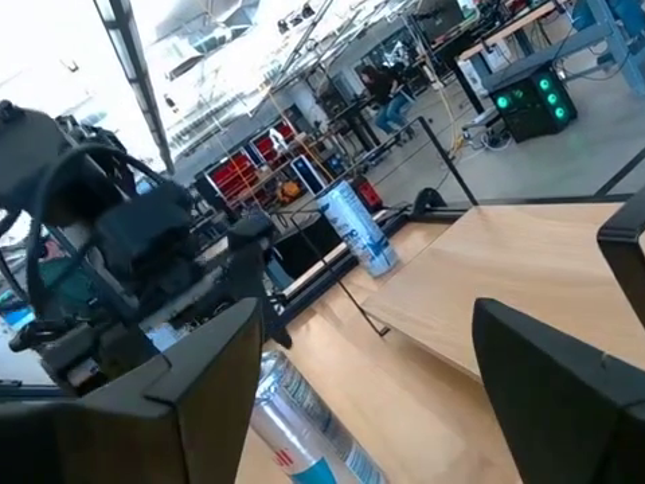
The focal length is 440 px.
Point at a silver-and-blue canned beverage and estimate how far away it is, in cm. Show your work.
Position in the image: (321, 456)
Endpoints: (274, 460), (331, 412)
Span in the image = sqrt((331 - 274)**2 + (460 - 412)**2) = 75 px
Actual span ~ 5.1 cm
Distance from the camera = focal length * actual span / span in the image = 440 * 5.1 / 75 = 29.9 cm
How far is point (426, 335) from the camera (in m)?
0.378
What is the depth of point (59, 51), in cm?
325.5
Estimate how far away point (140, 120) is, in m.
3.802
